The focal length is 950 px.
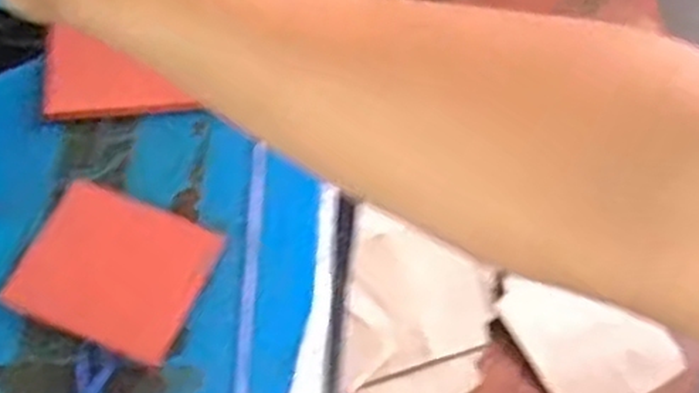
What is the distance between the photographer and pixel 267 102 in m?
0.353

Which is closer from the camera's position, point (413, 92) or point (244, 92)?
point (413, 92)

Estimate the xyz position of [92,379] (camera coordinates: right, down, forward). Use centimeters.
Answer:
(-13.1, 9.4, 48.8)

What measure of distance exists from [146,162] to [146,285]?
7.7 centimetres

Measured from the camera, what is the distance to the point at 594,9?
74.80 inches

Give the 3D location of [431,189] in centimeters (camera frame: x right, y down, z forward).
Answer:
(2.8, -0.2, 32.4)

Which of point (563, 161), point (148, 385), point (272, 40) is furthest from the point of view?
point (148, 385)

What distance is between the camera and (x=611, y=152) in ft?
0.971

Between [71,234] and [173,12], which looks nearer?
[173,12]

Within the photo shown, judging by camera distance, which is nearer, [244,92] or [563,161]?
[563,161]

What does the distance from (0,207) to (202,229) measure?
0.120 meters

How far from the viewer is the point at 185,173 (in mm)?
539

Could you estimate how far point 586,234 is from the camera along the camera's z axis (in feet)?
0.999

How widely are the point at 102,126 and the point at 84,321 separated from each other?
122mm

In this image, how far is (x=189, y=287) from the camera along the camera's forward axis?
509mm

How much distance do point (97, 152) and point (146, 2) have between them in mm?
217

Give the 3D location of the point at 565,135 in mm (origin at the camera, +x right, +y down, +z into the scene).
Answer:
(69, -19, 302)

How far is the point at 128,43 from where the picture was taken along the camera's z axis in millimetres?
364

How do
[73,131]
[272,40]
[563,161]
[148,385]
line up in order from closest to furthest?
1. [563,161]
2. [272,40]
3. [148,385]
4. [73,131]

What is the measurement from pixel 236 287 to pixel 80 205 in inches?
3.92

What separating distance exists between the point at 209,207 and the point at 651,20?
1.430 meters

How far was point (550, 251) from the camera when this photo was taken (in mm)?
314

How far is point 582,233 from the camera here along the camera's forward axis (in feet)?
1.000
